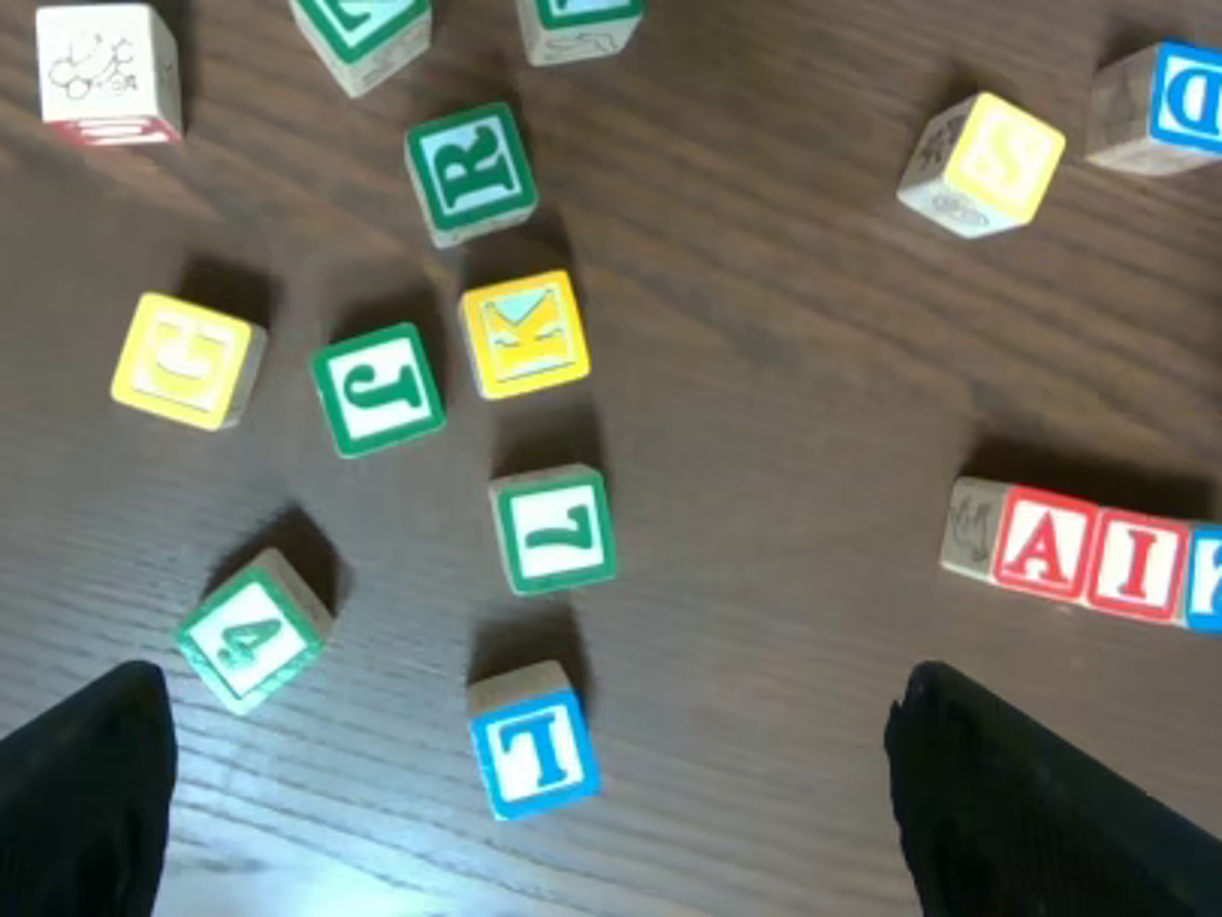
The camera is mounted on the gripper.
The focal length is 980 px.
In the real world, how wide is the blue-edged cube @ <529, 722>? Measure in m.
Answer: 0.030 m
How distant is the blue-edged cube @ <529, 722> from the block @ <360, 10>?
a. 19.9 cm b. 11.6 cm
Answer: a.
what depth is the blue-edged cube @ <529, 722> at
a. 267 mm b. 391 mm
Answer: a.
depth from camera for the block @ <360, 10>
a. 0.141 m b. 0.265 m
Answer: b.
